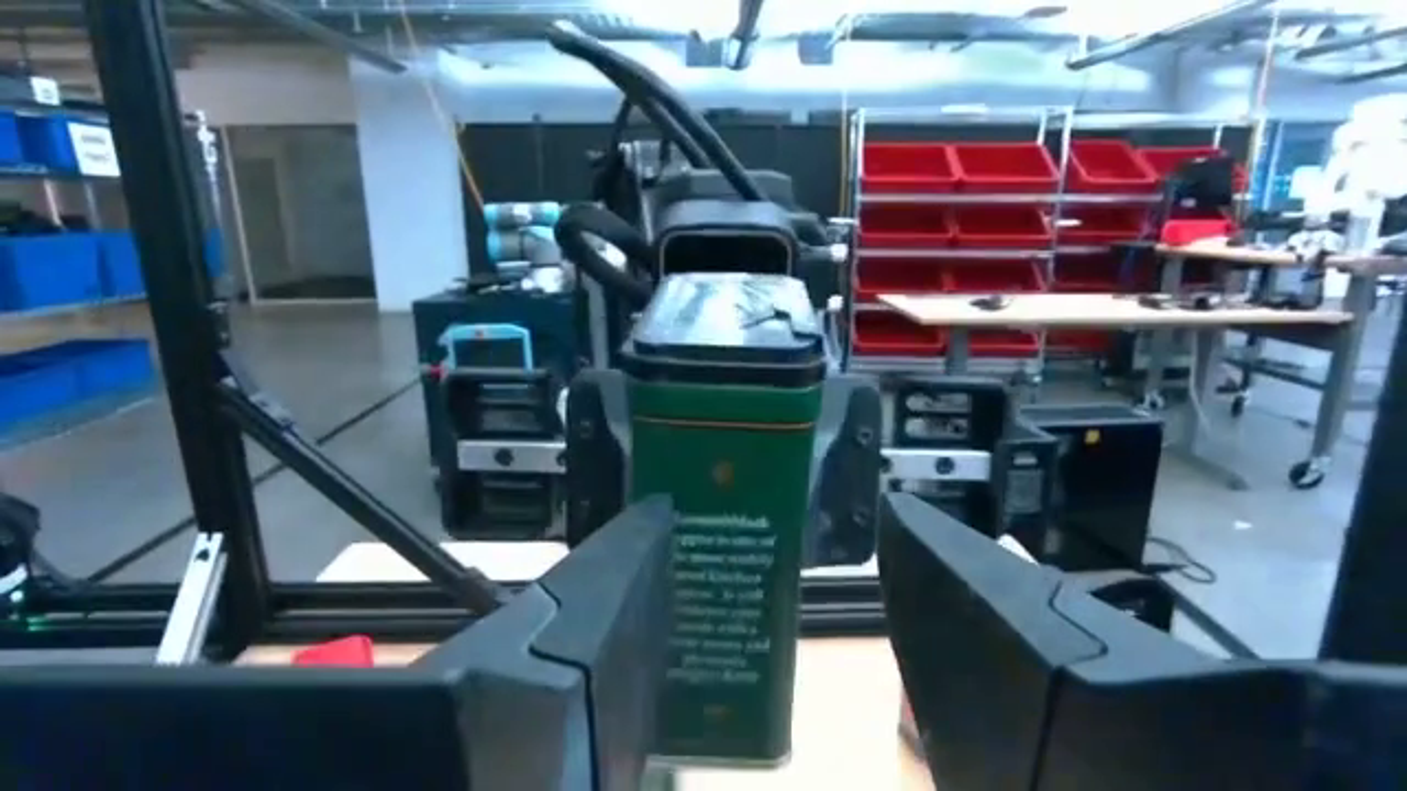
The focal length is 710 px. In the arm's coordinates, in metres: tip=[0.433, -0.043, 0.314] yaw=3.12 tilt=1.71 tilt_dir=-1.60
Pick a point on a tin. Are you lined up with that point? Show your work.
Tin: pixel (728, 506)
Where the gripper would land if lowered straight down: (777, 555)
Error right in the image ≈ -0.007 m
Error up in the image ≈ 0.002 m
Image right, in the arm's axes = (cos(yaw), sin(yaw)) = (cos(3.12), sin(3.12)) = (-1.000, 0.022)
Image up, in the arm's axes = (-sin(yaw), cos(yaw)) = (-0.022, -1.000)
Move = error right · image right + error up · image up = -0.007 · (-1.000, 0.022) + 0.002 · (-0.022, -1.000) = (0.007, -0.002) m
New position = tip + move = (0.433, -0.043) + (0.007, -0.002) = (0.440, -0.045) m
Length of the move = √(0.007² + (-0.002)²) = 0.007 m
Lined up (within 0.02 m)? 0.007 < 0.02, so yes
